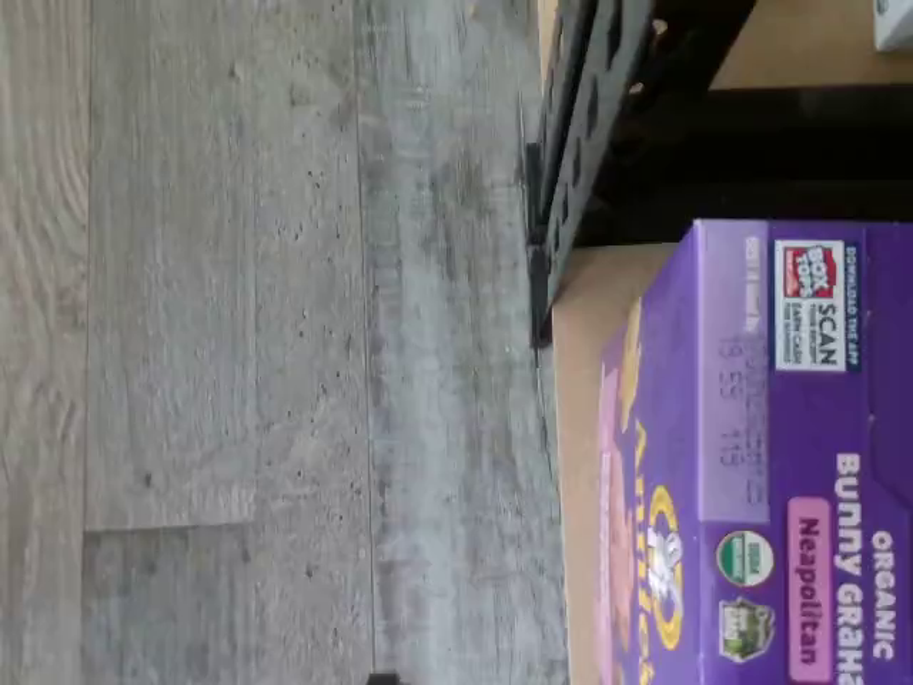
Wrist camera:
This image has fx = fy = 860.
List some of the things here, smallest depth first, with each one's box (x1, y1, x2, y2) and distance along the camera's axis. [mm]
- purple cracker box: [596, 221, 913, 685]; 159 mm
- black metal shelf: [526, 0, 913, 345]; 282 mm

